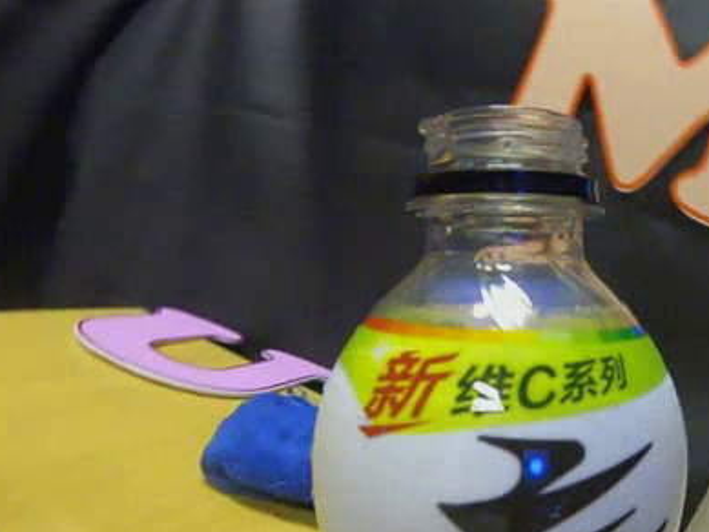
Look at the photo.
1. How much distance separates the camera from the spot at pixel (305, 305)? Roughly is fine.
0.81 metres.
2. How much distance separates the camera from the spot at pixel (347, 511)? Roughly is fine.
0.08 metres.
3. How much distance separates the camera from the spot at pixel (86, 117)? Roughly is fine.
1.04 metres.
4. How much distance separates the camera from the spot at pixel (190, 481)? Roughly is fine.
0.43 metres.
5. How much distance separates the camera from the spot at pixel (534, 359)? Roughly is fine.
0.07 metres.
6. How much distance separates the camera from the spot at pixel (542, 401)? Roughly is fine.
0.07 metres.
